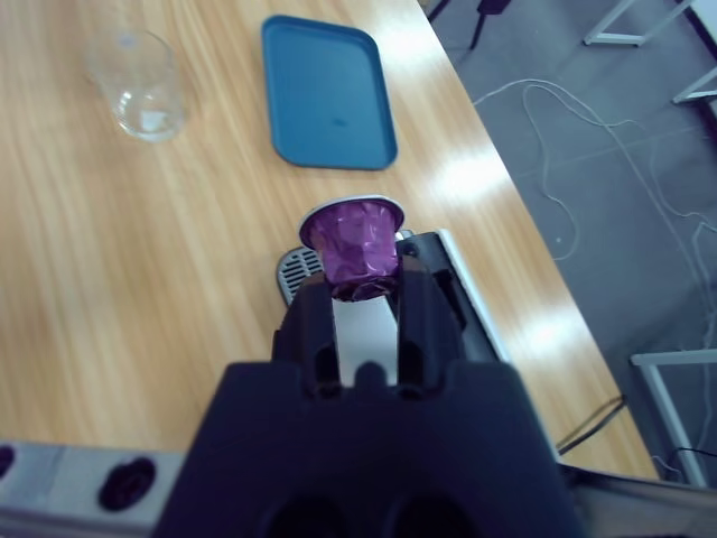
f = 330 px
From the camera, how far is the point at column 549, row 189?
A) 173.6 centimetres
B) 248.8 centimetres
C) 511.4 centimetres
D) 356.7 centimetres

A

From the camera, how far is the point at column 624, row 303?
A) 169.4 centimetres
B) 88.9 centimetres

A

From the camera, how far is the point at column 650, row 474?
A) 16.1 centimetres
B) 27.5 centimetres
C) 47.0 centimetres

C

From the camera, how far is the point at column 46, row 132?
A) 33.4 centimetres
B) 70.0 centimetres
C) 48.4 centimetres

A

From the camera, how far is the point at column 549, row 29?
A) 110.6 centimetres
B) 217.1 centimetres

B

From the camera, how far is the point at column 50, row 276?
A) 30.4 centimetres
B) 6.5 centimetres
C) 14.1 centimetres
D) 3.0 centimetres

A

